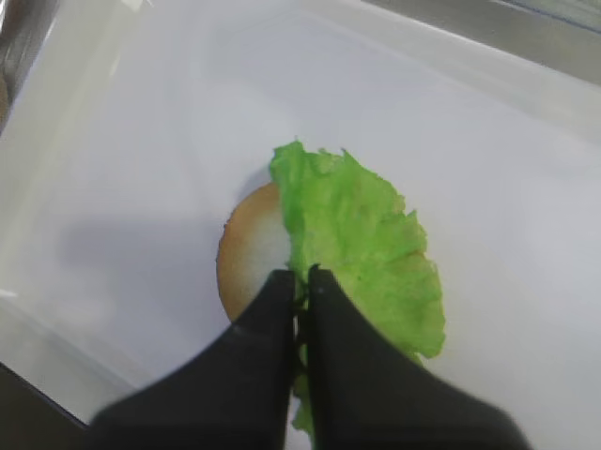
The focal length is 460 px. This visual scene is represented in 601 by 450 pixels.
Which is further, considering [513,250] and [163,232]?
[163,232]

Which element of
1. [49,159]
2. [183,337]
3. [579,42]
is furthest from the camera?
[49,159]

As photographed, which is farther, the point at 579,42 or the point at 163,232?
the point at 163,232

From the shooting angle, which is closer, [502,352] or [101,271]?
[502,352]

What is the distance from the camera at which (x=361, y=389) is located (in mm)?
63

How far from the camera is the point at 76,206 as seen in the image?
0.25 m

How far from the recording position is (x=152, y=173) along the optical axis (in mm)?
245

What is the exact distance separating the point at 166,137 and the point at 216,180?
3.8 cm

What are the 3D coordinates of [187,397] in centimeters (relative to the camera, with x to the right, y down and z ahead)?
(-1.5, 2.4, 6.0)

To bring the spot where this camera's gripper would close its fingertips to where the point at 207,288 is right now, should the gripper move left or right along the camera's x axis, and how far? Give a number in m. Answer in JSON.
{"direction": "left", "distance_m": 0.048}

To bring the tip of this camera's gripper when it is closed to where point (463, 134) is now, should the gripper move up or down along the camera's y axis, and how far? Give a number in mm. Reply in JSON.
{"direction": "up", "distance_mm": 60}

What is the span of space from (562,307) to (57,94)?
27.3 centimetres

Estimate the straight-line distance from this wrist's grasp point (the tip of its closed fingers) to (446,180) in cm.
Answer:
11.6

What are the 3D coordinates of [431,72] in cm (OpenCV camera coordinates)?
(6.0, -6.5, 21.6)

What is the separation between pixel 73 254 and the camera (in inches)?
9.92

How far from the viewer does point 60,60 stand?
249 millimetres

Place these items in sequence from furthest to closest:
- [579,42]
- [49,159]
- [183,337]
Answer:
[49,159], [183,337], [579,42]

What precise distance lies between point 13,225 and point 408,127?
223 mm

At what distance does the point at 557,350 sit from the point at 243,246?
0.14m

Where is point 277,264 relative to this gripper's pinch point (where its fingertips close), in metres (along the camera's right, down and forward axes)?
(-0.011, -0.001, 0.082)

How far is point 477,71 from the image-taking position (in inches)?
8.30

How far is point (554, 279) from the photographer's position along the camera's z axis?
0.20 meters

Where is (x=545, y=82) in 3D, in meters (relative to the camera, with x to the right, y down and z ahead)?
(0.107, -0.057, 0.204)

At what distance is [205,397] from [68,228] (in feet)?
0.74

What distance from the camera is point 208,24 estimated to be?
0.24 meters

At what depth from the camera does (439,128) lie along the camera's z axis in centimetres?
21.3

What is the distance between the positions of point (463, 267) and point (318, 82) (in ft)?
0.37
